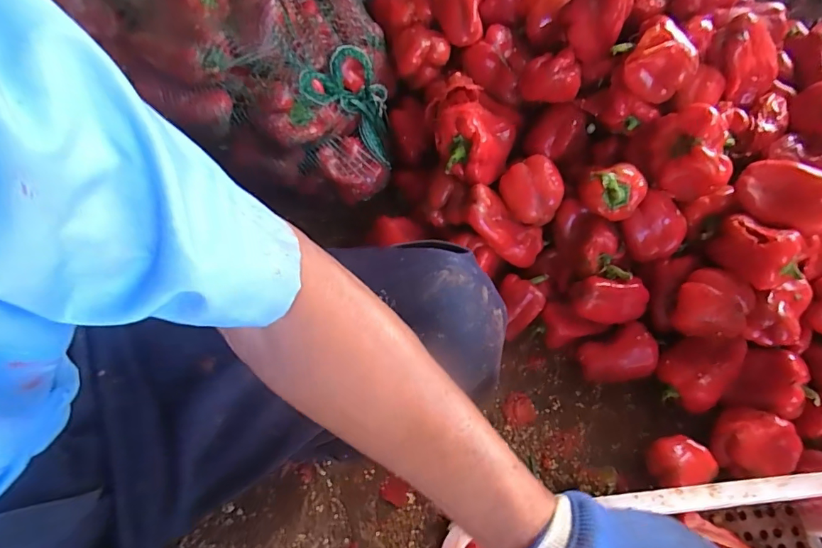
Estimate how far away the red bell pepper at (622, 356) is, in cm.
69.6
